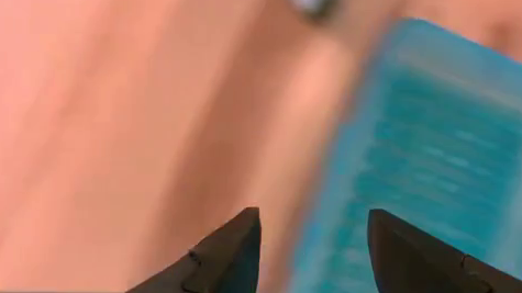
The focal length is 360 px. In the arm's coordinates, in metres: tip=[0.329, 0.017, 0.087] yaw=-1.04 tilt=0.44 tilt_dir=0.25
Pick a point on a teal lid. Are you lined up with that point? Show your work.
Teal lid: at (451, 183)
Going straight down, the gripper lands at: (282, 209)
Gap right in the image: about 0.110 m
Gap up in the image: about 0.015 m
Image right, in the arm's axes = (cos(yaw), sin(yaw)) = (cos(-1.04), sin(-1.04)) = (0.506, -0.862)
Image up, in the arm's axes = (-sin(yaw), cos(yaw)) = (0.862, 0.506)
Move = gap right * image right + gap up * image up = 0.110 * (0.506, -0.862) + 0.015 * (0.862, 0.506) = (0.069, -0.087) m
New position = tip + move = (0.329, 0.017) + (0.069, -0.087) = (0.398, -0.070) m
Length of the move = sqrt(0.069^2 + (-0.087)^2) = 0.111 m
Lined up (within 0.02 m)? 0.111 >= 0.02, so no
